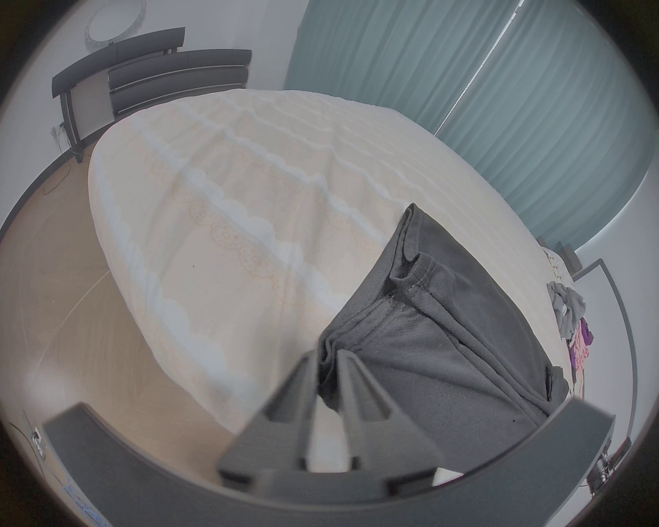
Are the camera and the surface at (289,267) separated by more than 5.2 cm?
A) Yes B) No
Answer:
A)
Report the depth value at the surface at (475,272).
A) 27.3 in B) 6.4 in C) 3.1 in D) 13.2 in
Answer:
B)
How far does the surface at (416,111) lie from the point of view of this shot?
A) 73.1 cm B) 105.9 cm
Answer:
B)
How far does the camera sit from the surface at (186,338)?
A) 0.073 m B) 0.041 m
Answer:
A)
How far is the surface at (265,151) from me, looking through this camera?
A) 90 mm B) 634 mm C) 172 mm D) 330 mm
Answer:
C)
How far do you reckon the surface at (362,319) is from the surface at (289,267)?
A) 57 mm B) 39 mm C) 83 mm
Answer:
A)
